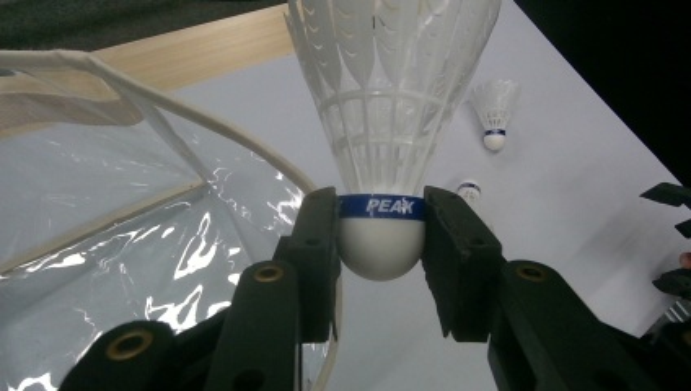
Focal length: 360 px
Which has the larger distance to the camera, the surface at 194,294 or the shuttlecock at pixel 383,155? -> the surface at 194,294
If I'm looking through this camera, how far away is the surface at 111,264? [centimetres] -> about 31.7 cm
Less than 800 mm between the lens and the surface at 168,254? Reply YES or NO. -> YES
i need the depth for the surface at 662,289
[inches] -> about 12.7 in
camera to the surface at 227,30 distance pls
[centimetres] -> about 46.3 cm
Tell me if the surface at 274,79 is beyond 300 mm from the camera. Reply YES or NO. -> YES
